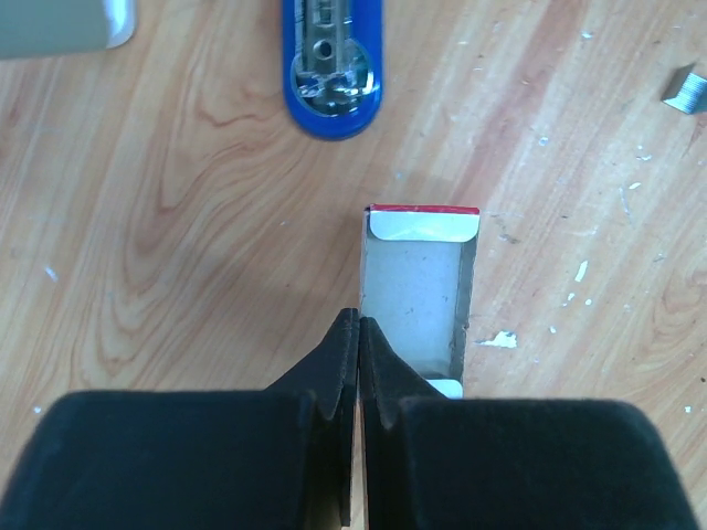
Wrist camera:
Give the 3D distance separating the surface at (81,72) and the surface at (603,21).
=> 19.7 cm
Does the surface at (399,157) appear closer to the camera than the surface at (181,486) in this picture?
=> No
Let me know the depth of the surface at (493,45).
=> 15.9 cm
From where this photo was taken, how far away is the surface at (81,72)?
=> 16.4 cm
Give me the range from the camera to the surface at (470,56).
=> 16.0 cm
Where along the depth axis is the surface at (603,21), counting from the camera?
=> 15.6 cm
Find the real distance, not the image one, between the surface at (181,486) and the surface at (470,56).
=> 16.9 cm
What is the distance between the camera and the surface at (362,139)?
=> 16.6 cm
